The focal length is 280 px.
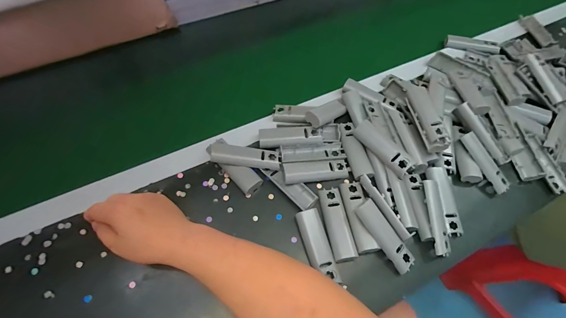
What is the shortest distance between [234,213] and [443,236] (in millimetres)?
295

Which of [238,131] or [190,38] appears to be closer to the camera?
[238,131]

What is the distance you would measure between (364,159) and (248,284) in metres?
0.262

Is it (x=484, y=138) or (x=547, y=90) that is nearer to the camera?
(x=484, y=138)

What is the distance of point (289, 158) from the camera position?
45.3 centimetres

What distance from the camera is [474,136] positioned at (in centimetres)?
45.6

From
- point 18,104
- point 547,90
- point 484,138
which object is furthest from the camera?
point 18,104

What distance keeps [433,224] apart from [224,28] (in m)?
0.635

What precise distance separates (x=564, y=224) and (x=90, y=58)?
109.6 cm

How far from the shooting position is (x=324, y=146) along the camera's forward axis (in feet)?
1.517

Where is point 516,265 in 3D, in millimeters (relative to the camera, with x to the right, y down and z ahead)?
(747, 340, 894)

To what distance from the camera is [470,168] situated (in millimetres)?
447

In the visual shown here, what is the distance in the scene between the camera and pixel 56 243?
0.375 metres

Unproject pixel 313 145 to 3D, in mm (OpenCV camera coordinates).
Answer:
(50, -22, 458)

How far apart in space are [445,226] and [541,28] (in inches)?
22.96

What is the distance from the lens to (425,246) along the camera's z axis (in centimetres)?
39.9

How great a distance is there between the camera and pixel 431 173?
17.61 inches

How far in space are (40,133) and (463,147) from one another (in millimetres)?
1024

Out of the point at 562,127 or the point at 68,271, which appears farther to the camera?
the point at 562,127

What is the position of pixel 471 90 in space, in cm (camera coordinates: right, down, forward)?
(34.8, -12.6, 51.6)

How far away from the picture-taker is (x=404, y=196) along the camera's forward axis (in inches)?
16.44

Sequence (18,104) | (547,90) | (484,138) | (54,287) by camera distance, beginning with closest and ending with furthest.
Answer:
(54,287)
(484,138)
(547,90)
(18,104)

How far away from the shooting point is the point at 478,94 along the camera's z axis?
511 mm
